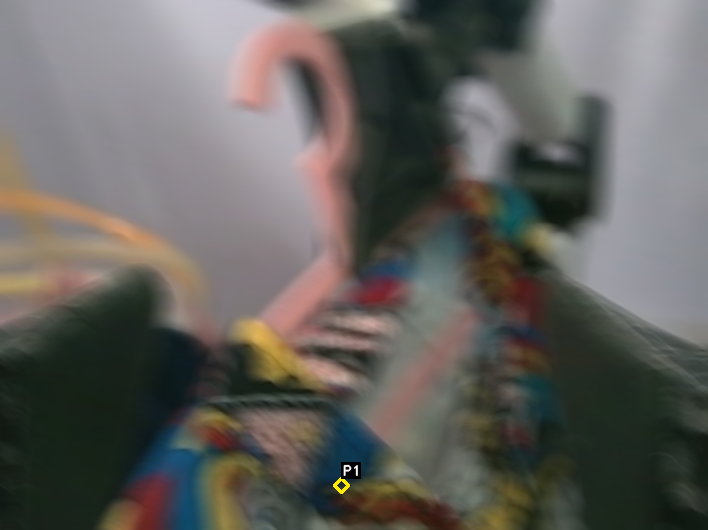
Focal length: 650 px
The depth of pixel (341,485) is 0.290 m.
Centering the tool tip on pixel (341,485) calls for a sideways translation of 0.009 m to the left.
